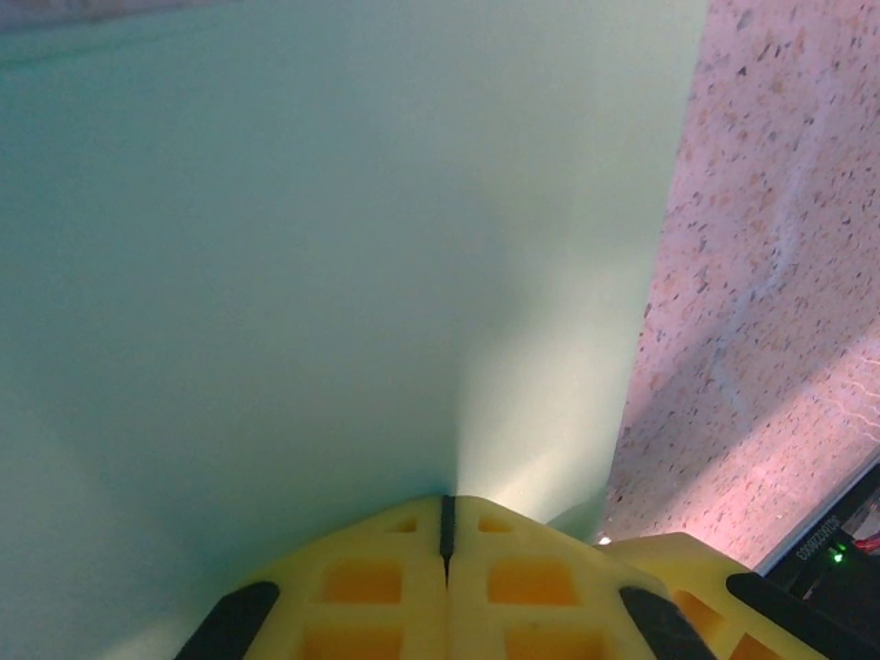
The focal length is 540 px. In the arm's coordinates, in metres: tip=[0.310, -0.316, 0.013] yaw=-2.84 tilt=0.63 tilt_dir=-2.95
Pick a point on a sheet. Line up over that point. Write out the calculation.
Sheet: at (316, 248)
Where the gripper would land: (440, 518)
Gap right in the image: about -0.016 m
Gap up in the image: about 0.055 m
Image right, in the arm's axes = (cos(yaw), sin(yaw)) = (cos(-2.84), sin(-2.84)) = (-0.955, -0.297)
Image up, in the arm's axes = (-sin(yaw), cos(yaw)) = (0.297, -0.955)
Move = gap right * image right + gap up * image up = -0.016 * (-0.955, -0.297) + 0.055 * (0.297, -0.955) = (0.032, -0.048) m
New position = tip + move = (0.310, -0.316) + (0.032, -0.048) = (0.342, -0.364) m
Distance to move = sqrt(0.032^2 + (-0.048)^2) = 0.058 m
Already lined up (within 0.02 m)? 0.058 >= 0.02, so no
